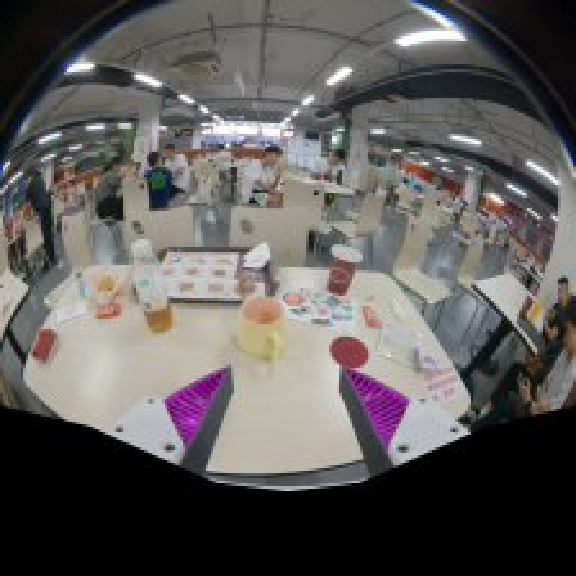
[request] Okay, how far behind the surface at [189, 435] does the surface at [137, 261] sit? Report lengths in mm. Answer in a sentence.
[reply] With the surface at [189, 435] set to zero depth, the surface at [137, 261] sits at 279 mm.
[request] Okay, how far behind the surface at [389, 433] does the surface at [235, 327] sit? Report lengths in mm. Answer in a sentence.
[reply] With the surface at [389, 433] set to zero depth, the surface at [235, 327] sits at 418 mm.
[request] Okay, how far behind the surface at [461, 405] does the surface at [366, 245] sit? Report lengths in mm. Answer in a sentence.
[reply] With the surface at [461, 405] set to zero depth, the surface at [366, 245] sits at 2815 mm.
[request] How far is the surface at [461, 405] to the surface at [189, 435]? Report lengths in mm. Answer in a sentence.
[reply] The real-world distance between the surface at [461, 405] and the surface at [189, 435] is approximately 549 mm.
[request] Now find how far the surface at [240, 474] is from the surface at [137, 261]. Report lengths in mm. Answer in a sentence.
[reply] As the crow flies, the surface at [137, 261] to the surface at [240, 474] is 408 mm.
[request] Report the depth value at the surface at [240, 474]. Report lengths in mm. Answer in a sentence.
[reply] The surface at [240, 474] is at a depth of 237 mm.
[request] How far do you reckon the surface at [235, 327] is from the surface at [389, 433]? Report lengths in mm. Answer in a sentence.
[reply] Measured in 3D, the distance from the surface at [235, 327] to the surface at [389, 433] is 449 mm.
